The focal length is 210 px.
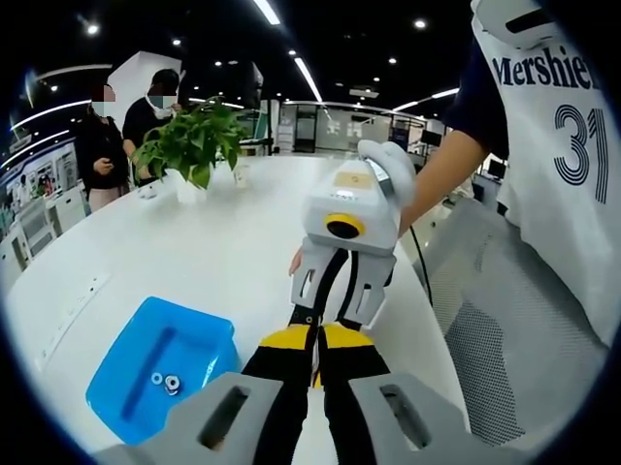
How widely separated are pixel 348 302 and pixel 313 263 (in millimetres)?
47

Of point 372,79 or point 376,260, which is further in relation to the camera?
point 372,79

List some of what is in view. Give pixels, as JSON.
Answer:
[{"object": "dark sleeve", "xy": [485, 92]}]

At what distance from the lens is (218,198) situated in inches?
25.35

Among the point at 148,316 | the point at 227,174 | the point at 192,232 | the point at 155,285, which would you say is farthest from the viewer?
the point at 227,174

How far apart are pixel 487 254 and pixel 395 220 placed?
226 mm

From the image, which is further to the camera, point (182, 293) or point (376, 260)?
point (182, 293)

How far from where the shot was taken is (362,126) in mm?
5045

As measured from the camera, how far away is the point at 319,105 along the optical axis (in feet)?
16.240

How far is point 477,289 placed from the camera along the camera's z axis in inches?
8.95

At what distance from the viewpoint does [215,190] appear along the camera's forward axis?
72.4 centimetres

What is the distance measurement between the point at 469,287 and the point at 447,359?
12.6 cm

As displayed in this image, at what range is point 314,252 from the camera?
184mm

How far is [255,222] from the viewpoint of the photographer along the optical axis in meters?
0.490

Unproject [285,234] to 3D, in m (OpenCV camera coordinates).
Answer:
(-0.059, 0.003, 0.441)

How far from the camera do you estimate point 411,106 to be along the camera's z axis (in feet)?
14.589

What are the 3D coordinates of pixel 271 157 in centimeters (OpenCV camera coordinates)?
(-35.7, -65.1, 163.5)

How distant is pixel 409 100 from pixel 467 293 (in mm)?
5983
